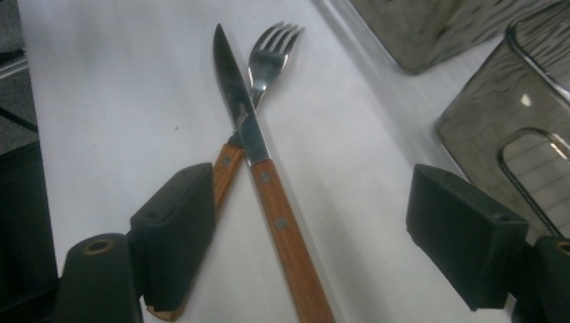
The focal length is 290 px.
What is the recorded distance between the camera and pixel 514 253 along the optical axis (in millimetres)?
65

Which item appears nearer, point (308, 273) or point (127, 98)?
point (308, 273)

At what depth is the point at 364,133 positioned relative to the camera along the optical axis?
180 millimetres

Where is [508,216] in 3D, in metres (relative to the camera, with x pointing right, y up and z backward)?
(0.051, -0.012, -0.066)

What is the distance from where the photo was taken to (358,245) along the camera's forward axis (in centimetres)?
15.9

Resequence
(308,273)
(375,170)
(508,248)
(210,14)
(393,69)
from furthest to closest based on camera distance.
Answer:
(210,14)
(393,69)
(375,170)
(308,273)
(508,248)

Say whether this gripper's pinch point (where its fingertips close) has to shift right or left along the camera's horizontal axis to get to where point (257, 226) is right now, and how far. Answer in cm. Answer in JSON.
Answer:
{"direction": "left", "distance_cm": 2.4}

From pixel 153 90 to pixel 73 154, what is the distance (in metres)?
0.067

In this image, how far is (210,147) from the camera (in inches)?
7.29

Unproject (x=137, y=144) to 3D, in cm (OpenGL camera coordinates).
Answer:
(-9.6, 1.1, -19.0)

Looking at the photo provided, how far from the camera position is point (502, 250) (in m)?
0.065

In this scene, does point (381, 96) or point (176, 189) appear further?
point (381, 96)

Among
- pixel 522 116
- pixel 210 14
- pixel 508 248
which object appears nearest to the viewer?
pixel 508 248

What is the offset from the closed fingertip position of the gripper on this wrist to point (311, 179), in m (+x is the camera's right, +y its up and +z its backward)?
(0.007, -0.004, -0.061)

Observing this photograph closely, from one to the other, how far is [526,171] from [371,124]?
3.48 inches

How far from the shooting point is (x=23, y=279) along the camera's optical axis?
0.663ft

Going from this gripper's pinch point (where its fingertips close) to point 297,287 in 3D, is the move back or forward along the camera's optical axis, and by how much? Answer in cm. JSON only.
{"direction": "forward", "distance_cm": 3.4}

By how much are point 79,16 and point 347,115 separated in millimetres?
225

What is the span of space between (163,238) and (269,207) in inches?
3.77

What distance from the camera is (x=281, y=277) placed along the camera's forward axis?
157mm

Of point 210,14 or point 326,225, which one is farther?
point 210,14

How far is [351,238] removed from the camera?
0.528ft

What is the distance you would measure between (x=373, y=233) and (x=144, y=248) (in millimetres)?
127

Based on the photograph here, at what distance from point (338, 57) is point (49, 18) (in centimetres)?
23.2

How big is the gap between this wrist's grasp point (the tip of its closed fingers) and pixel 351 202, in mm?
65

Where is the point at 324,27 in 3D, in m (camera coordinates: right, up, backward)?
(0.029, 0.096, -0.209)

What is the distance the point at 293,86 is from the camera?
19.5 centimetres
